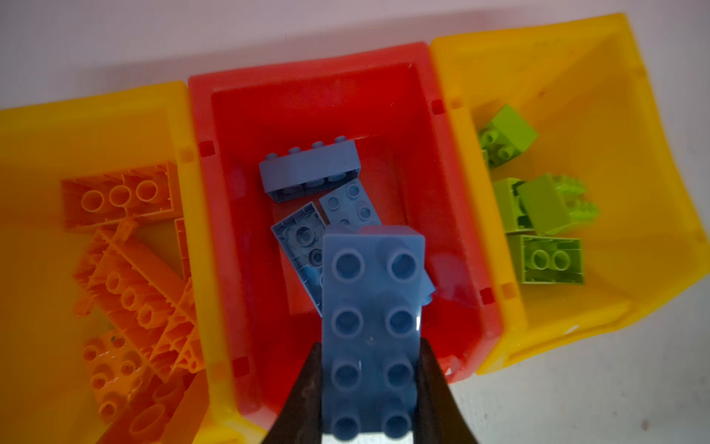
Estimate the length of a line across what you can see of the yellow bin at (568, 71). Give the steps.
Physical size ≈ 18.3 cm
Edge pixels: (551, 25), (597, 334)
Apparent size = √((597 - 551)² + (334 - 25)²) = 312 px
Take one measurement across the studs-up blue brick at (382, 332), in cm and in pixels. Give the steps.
Physical size ≈ 2.9 cm
Edge pixels: (322, 332), (420, 333)
Apparent size = √((420 - 322)² + (333 - 332)²) = 98 px
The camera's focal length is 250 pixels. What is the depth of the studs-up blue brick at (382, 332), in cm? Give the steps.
Distance from the camera = focal length × physical size / apparent size = 250 × 2.9 / 98 = 7.4 cm
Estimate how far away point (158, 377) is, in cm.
13.2
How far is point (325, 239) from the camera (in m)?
0.07
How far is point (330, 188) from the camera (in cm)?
18.3
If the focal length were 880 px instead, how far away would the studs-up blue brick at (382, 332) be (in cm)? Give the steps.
Distance from the camera = focal length × physical size / apparent size = 880 × 2.9 / 98 = 26.0 cm
